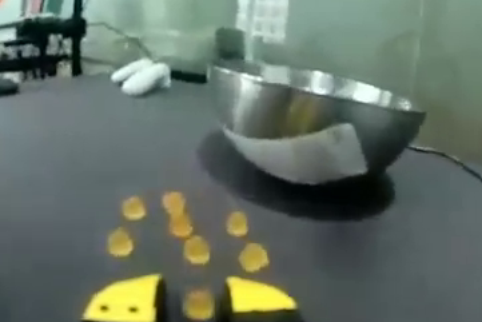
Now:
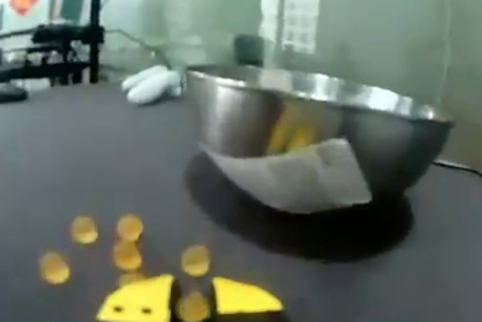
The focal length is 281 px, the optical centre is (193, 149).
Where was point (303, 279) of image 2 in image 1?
[316, 233]
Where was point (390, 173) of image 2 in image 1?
[375, 151]
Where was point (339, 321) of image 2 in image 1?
[349, 260]
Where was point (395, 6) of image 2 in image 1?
[370, 5]
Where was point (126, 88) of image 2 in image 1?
[117, 81]
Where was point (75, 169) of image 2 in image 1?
[97, 157]
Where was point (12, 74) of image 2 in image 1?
out of view
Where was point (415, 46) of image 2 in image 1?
[388, 42]
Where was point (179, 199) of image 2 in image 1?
[202, 178]
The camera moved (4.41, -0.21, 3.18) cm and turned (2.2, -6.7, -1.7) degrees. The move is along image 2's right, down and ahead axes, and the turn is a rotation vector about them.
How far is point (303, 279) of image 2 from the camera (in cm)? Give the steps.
Same point in image 1: (316, 233)
Lens distortion: too large to triangulate
Depth ≈ 12.9 cm
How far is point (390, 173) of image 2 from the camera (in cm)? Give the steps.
Same point in image 1: (375, 151)
Lens distortion: too large to triangulate
Depth ≈ 11.0 cm
